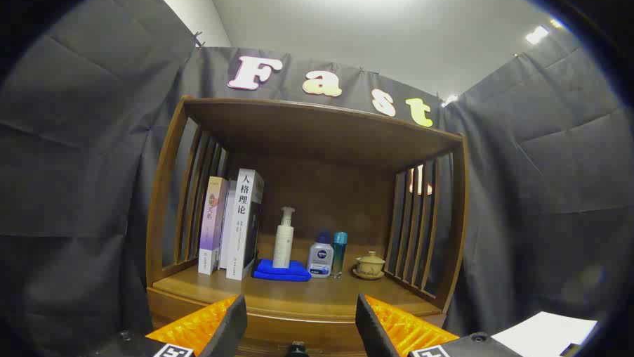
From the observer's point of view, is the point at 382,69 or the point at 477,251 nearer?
the point at 477,251

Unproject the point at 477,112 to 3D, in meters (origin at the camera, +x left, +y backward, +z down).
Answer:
(-1.104, -1.251, -0.574)

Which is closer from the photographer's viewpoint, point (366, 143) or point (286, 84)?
point (366, 143)

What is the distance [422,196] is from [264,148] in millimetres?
446

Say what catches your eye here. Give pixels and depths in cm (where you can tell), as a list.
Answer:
- folded blue cloth (289, 273): 47.5 cm
- lidded tea cup (371, 265): 56.2 cm
- brown wooden cabinet (302, 317): 28.5 cm
- white sheet (545, 335)
- round black knob (297, 353): 23.4 cm
- white pump bottle (284, 237): 54.6 cm

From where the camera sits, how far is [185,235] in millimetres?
433

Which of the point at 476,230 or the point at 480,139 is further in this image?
the point at 480,139

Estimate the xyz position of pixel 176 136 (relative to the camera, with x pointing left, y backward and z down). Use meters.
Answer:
(0.249, -0.354, -0.095)

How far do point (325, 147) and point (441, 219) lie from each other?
849mm

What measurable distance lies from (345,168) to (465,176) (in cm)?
41.4

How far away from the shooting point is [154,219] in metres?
0.301

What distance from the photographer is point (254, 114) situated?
1.369ft

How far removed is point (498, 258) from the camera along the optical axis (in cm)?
76.5

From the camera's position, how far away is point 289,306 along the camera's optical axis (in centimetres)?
32.0

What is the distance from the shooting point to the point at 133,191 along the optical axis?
2.400 ft

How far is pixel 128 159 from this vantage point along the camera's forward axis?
71.4cm

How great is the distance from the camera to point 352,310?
0.329m

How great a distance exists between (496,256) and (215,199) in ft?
3.852
